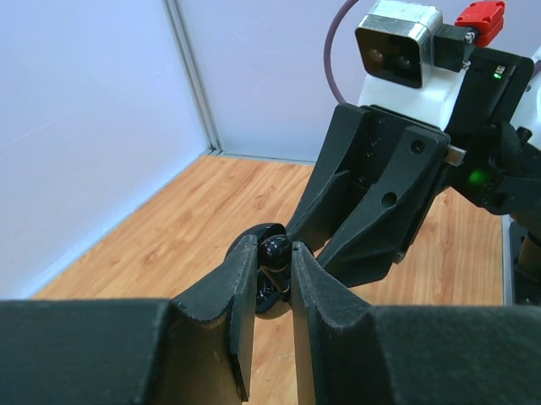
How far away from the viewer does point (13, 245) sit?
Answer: around 56.9 cm
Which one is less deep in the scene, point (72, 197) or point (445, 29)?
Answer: point (445, 29)
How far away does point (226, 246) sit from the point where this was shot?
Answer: around 59.9 cm
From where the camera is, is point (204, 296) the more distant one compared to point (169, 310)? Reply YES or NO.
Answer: YES
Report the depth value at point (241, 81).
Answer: around 83.6 cm
